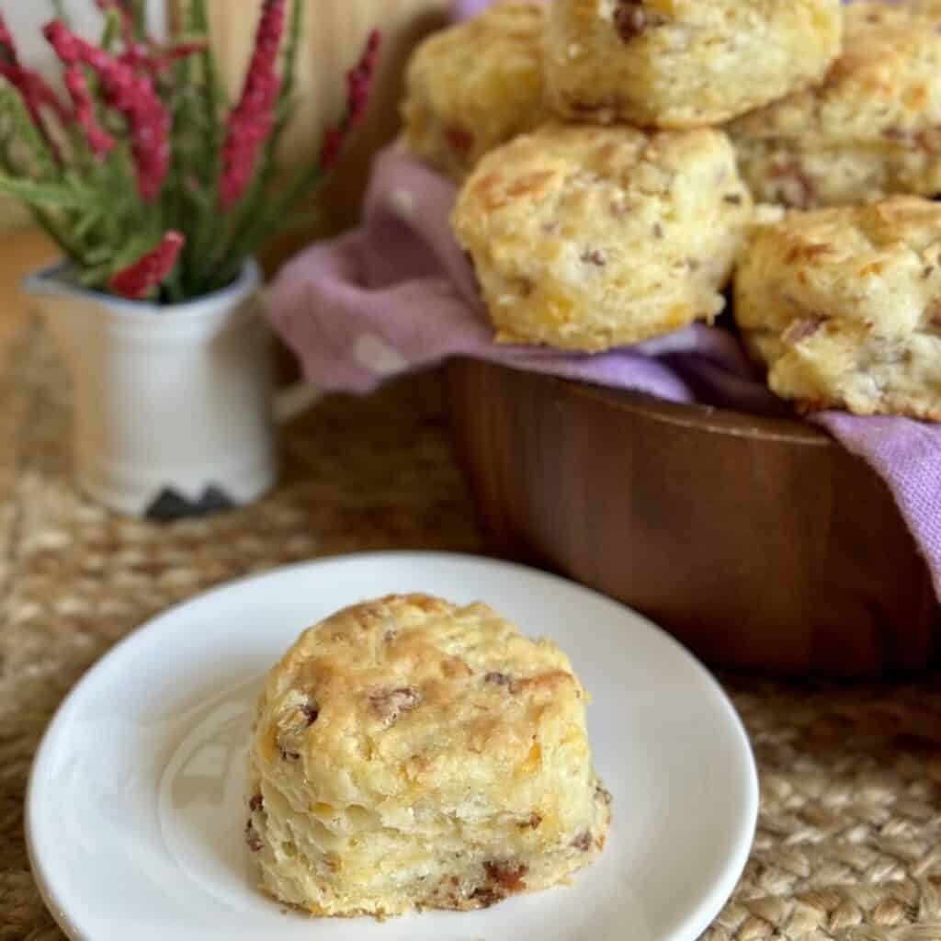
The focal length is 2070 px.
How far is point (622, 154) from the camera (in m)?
0.502
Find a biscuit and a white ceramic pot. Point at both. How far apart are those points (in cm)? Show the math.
Biscuit: pixel (421, 765), depth ≈ 42.5 cm
White ceramic pot: pixel (167, 395), depth ≈ 59.8 cm
Difference in the image plane ≈ 11.3 cm
Depth difference = 59.8 - 42.5 = 17.3 cm
Total distance = √(difference in the image plane² + depth difference²) = √(11.3² + 17.3²) = 20.7 cm
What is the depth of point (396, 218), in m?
0.588
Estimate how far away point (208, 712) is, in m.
0.488
